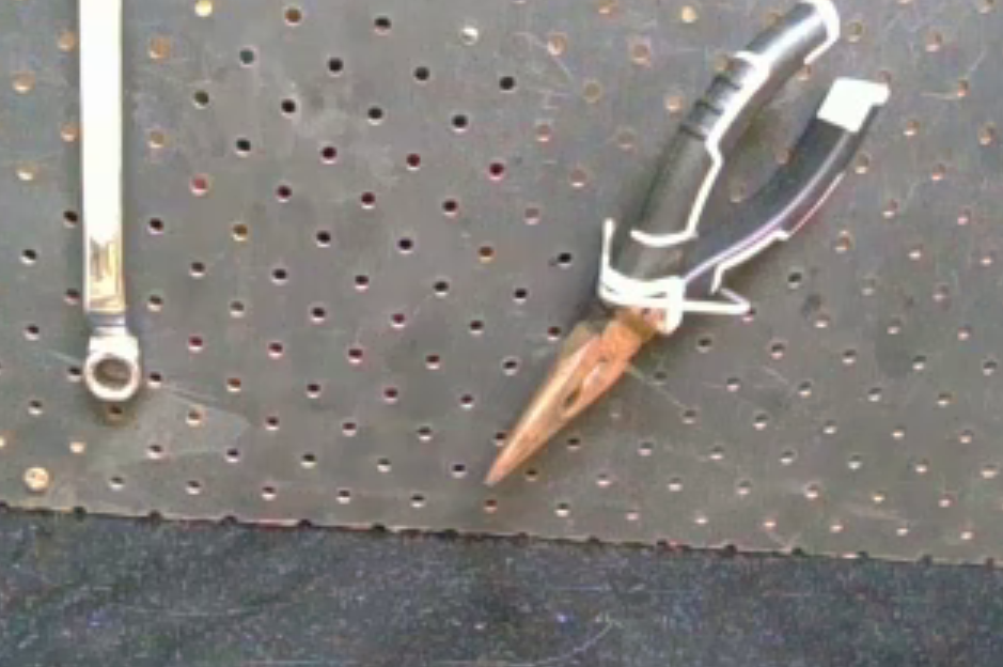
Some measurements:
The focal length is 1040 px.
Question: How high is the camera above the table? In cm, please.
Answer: 24.3cm

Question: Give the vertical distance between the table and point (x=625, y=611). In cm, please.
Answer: 0.0cm

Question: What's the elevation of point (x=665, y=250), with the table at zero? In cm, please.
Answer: 11.9cm

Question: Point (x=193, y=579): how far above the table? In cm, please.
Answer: 0.0cm

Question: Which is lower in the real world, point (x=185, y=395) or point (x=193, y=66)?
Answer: point (x=185, y=395)

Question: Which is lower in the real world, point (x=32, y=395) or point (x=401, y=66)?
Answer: point (x=32, y=395)

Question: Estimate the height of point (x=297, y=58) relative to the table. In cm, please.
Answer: 16.0cm

